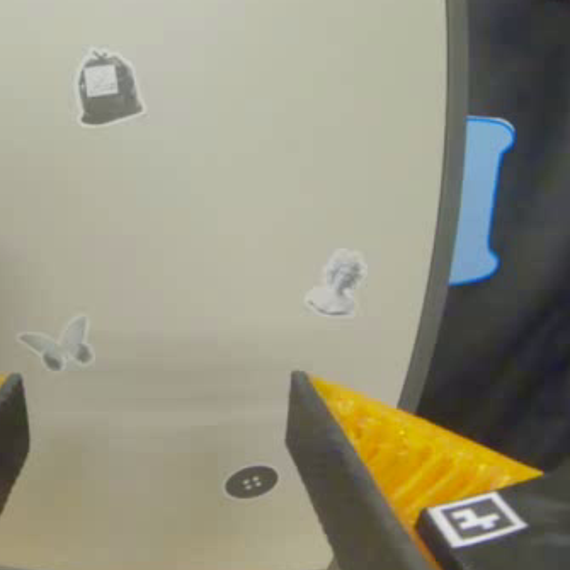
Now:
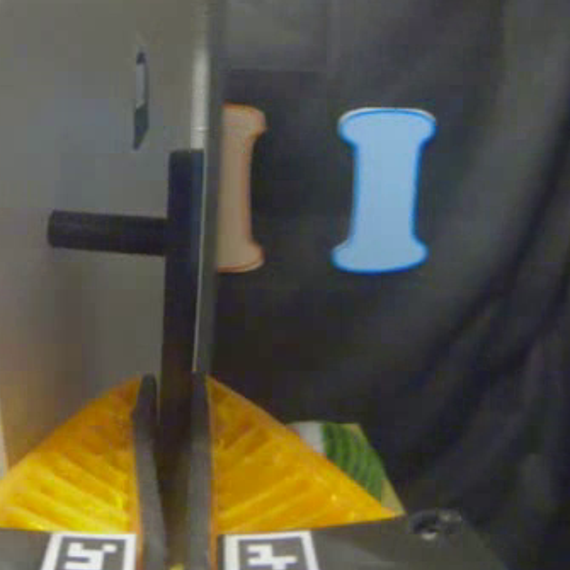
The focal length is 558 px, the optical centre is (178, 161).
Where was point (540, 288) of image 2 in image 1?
out of view
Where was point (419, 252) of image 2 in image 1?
[492, 263]
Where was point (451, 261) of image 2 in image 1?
[522, 270]
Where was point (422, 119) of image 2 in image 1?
[504, 128]
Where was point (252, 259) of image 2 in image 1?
hidden
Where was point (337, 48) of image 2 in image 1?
hidden
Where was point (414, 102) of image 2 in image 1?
[496, 111]
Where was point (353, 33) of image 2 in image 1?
hidden
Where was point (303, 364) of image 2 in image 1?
hidden
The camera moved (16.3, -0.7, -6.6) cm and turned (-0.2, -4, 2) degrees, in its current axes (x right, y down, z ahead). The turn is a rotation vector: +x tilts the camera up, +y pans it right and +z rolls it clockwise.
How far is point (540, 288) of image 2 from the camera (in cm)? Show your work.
Same point in image 1: out of view, so can't triangulate
Depth: about 70.4 cm
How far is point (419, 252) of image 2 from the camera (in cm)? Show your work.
Same point in image 1: (492, 263)
Lens distortion: too large to triangulate
Depth: about 75.1 cm
